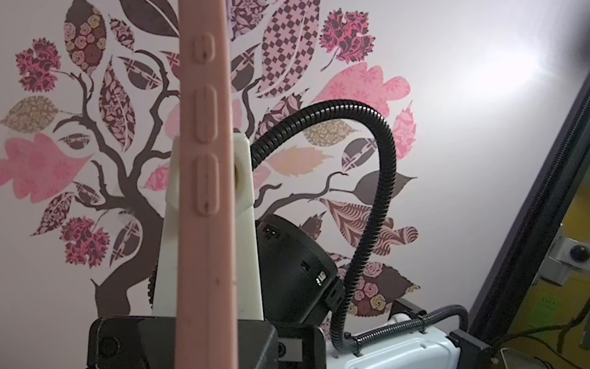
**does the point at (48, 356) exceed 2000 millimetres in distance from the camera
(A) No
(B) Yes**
A

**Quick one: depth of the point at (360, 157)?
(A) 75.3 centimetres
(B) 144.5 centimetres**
A

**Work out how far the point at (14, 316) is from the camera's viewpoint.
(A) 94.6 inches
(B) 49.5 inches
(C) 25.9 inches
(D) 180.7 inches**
C

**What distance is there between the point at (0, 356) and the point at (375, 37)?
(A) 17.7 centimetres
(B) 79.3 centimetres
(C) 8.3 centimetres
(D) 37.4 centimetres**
B

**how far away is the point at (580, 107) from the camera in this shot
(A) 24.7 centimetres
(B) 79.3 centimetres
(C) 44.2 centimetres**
B

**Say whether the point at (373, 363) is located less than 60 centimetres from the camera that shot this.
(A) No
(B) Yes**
B

